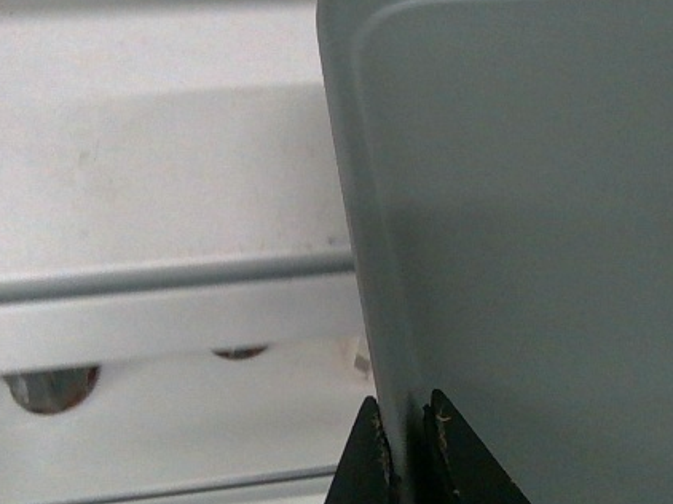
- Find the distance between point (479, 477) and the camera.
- Roughly 7.7 centimetres from the viewpoint.
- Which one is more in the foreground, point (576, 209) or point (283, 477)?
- Point (576, 209) is in front.
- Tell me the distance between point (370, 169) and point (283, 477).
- Looks like 40.0 centimetres.
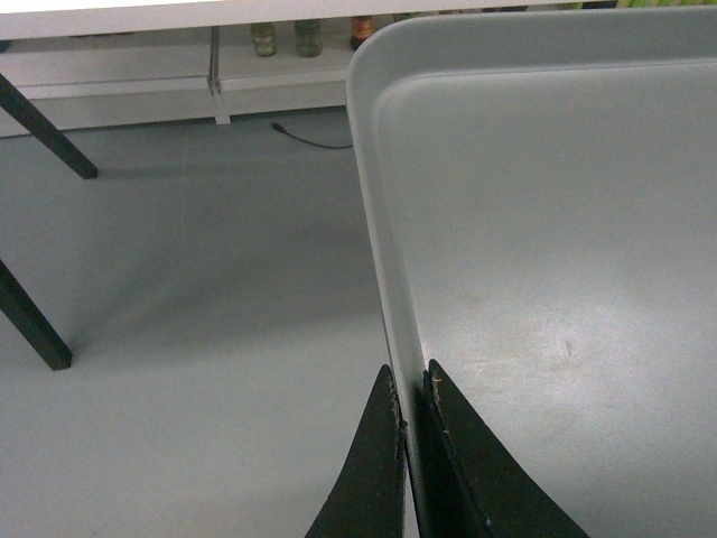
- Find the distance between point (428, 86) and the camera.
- Roughly 15.2 centimetres from the viewpoint.
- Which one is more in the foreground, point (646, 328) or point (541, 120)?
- Point (646, 328) is in front.
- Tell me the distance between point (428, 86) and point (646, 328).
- Looks like 10.0 centimetres.
